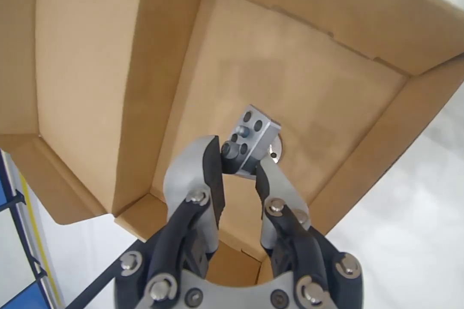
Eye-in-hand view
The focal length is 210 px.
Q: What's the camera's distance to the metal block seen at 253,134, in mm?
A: 123 mm
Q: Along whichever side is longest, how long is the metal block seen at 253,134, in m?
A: 0.041 m
